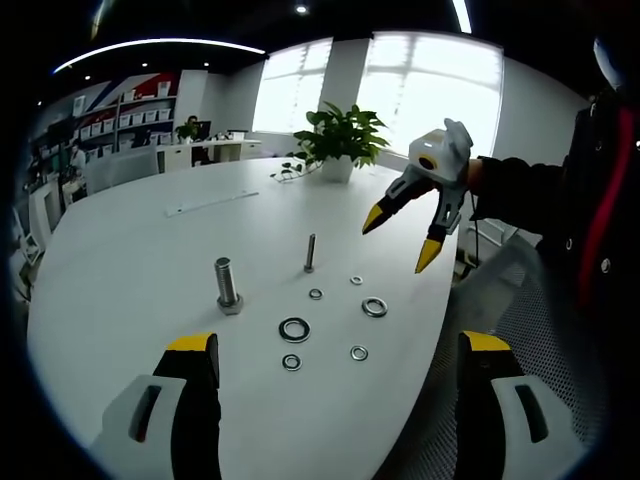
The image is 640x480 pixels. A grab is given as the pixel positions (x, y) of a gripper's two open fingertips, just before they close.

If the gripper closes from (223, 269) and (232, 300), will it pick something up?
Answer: Yes

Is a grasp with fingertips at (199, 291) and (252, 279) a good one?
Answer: Yes

